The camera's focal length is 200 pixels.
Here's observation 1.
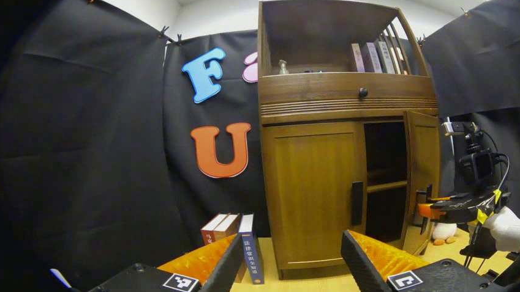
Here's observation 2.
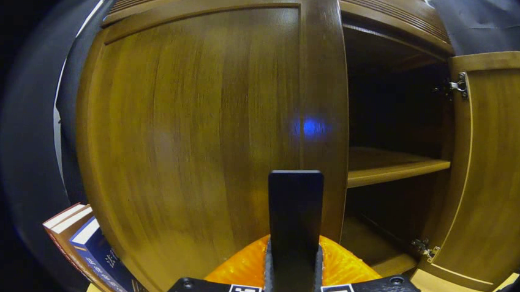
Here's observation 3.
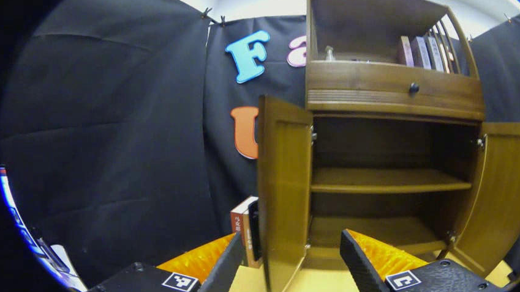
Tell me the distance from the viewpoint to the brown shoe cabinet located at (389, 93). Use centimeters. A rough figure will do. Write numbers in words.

Thirty-eight centimetres.

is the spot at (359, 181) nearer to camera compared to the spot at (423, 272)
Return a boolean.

False

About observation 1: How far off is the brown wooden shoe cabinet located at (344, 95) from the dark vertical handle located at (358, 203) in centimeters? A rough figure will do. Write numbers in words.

Thirty-two centimetres.

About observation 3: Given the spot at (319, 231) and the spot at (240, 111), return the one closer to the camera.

The spot at (319, 231).

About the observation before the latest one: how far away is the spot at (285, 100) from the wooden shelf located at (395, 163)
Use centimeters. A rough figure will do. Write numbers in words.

Twenty-one centimetres.

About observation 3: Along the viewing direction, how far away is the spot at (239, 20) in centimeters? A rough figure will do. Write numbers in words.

Ninety-five centimetres.

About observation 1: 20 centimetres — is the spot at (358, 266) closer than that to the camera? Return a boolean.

True

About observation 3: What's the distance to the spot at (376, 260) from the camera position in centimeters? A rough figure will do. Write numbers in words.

Eight centimetres.

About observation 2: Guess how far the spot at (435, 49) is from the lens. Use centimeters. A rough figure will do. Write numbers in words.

Eighteen centimetres.

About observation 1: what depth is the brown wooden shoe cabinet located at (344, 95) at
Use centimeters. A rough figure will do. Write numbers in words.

Forty-five centimetres.

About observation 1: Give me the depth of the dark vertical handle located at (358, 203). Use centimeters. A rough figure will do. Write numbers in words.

Forty-three centimetres.

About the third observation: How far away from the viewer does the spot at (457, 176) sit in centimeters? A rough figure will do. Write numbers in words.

Thirty-nine centimetres.

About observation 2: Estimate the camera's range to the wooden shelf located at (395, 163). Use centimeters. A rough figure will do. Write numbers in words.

Twenty-three centimetres.

